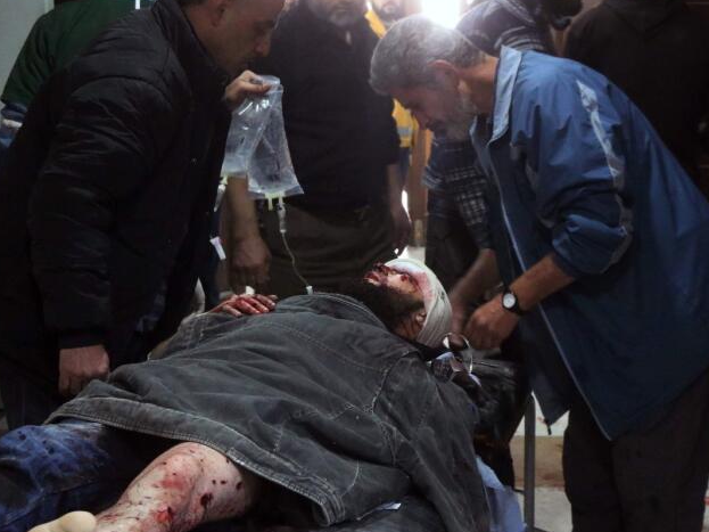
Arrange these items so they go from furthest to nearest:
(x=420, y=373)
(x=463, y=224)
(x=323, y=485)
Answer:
(x=463, y=224)
(x=420, y=373)
(x=323, y=485)

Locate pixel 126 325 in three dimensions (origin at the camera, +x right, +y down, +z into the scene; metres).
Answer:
(-0.44, 0.11, 2.56)

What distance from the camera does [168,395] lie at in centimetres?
210

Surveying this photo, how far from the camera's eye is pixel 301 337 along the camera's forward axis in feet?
7.82

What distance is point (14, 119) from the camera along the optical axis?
3373 mm

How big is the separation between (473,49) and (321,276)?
151 cm

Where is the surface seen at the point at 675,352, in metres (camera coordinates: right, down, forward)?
(0.64, 0.17, 2.67)

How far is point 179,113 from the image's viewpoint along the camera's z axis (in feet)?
7.99

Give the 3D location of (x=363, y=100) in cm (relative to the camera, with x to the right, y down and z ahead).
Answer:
(3, -50, 403)

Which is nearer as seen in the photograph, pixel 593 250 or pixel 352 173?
pixel 593 250

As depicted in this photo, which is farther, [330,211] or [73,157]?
[330,211]

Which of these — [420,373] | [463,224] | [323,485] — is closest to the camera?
[323,485]

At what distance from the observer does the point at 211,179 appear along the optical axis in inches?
105

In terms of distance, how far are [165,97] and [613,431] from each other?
3.71 ft

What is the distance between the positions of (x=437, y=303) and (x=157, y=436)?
0.83 metres

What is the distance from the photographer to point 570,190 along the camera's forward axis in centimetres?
254

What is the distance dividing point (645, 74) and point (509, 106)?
1398 millimetres

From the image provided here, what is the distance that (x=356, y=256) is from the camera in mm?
4095

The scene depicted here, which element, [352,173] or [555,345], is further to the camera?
[352,173]

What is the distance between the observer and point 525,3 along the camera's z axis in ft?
11.7

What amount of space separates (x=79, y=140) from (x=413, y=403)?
29.4 inches

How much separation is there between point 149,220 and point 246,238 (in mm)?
1284

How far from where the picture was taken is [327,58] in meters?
3.99
